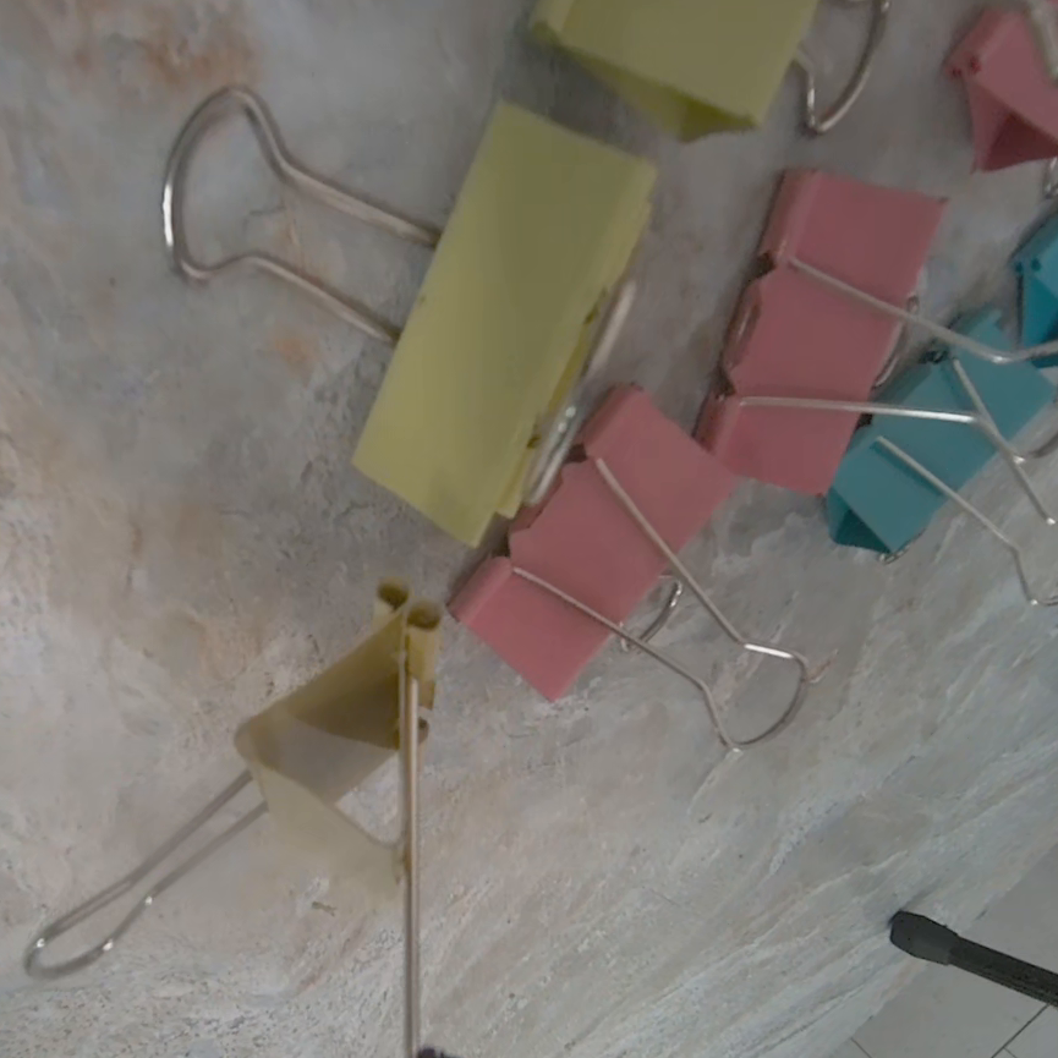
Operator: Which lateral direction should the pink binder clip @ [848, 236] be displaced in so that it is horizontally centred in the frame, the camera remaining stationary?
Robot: left
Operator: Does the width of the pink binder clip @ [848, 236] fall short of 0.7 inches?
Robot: no
